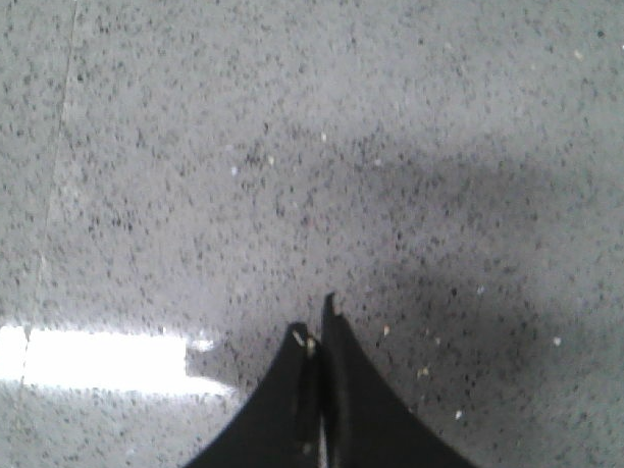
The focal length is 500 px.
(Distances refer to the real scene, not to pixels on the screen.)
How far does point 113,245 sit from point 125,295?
2.2cm

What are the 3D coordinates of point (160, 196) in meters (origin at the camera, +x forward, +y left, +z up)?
(0.215, 0.065, 0.016)

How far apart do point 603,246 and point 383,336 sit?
4.09 inches

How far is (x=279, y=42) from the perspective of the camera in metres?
0.23

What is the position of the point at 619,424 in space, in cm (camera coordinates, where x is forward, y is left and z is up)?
(21.3, -12.8, -7.9)

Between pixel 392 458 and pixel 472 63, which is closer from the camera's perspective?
pixel 392 458

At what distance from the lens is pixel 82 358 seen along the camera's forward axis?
0.679 feet

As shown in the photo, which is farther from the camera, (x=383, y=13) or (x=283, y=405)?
(x=383, y=13)

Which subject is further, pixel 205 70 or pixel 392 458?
pixel 205 70

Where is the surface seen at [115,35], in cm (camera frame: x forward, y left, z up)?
(22.1, 8.7, 8.8)

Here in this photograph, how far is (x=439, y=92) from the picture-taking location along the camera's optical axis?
0.23m

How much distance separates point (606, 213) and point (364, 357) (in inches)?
7.00

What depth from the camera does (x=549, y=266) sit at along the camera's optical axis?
219 mm

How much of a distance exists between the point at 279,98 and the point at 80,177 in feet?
0.30

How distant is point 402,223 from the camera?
0.22 meters

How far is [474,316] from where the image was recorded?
0.707 feet

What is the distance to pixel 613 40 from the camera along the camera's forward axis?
0.23 meters

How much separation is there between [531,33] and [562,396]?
0.16 meters

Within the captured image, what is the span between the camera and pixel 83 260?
211 mm

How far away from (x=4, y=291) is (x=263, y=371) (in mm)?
111

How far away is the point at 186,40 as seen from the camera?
0.731ft
